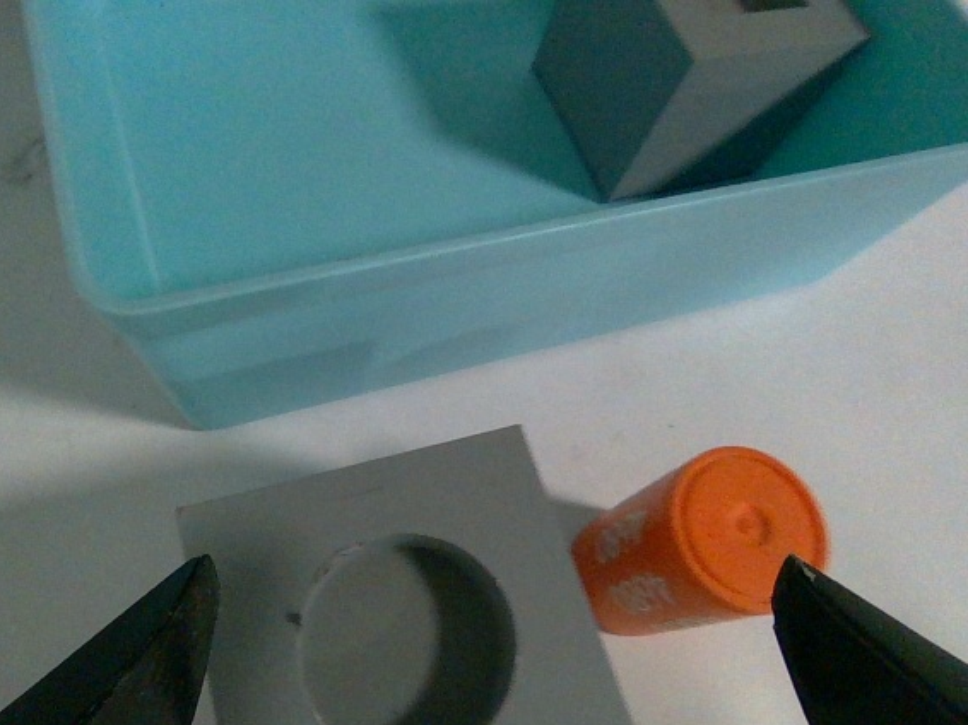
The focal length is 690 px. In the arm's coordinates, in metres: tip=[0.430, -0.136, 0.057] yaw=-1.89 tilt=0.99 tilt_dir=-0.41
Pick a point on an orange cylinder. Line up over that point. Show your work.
Orange cylinder: at (688, 554)
Where the gripper would land: (405, 641)
Gap right in the image: about 0.072 m
Gap up in the image: about 0.022 m
Image right, in the arm's axes = (cos(yaw), sin(yaw)) = (cos(-1.89), sin(-1.89)) = (-0.314, -0.949)
Image up, in the arm's axes = (-sin(yaw), cos(yaw)) = (0.949, -0.314)
Move = gap right * image right + gap up * image up = 0.072 * (-0.314, -0.949) + 0.022 * (0.949, -0.314) = (-0.002, -0.075) m
Goal = tip + move = (0.430, -0.136) + (-0.002, -0.075) = (0.428, -0.211) m
Distance to move = sqrt((-0.002)^2 + (-0.075)^2) = 0.075 m
Already lined up (within 0.02 m)? 0.075 >= 0.02, so no
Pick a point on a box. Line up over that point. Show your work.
Box: at (327, 200)
Where the gripper would land: (405, 641)
Gap right in the image: about -0.031 m
Gap up in the image: about 0.191 m
Image right, in the arm's axes = (cos(yaw), sin(yaw)) = (cos(-1.89), sin(-1.89)) = (-0.314, -0.949)
Image up, in the arm's axes = (-sin(yaw), cos(yaw)) = (0.949, -0.314)
Move = gap right * image right + gap up * image up = -0.031 * (-0.314, -0.949) + 0.191 * (0.949, -0.314) = (0.191, -0.031) m
Goal = tip + move = (0.430, -0.136) + (0.191, -0.031) = (0.621, -0.167) m
Distance to move = sqrt(0.191^2 + (-0.031)^2) = 0.193 m
Already lined up (within 0.02 m)? 0.193 >= 0.02, so no
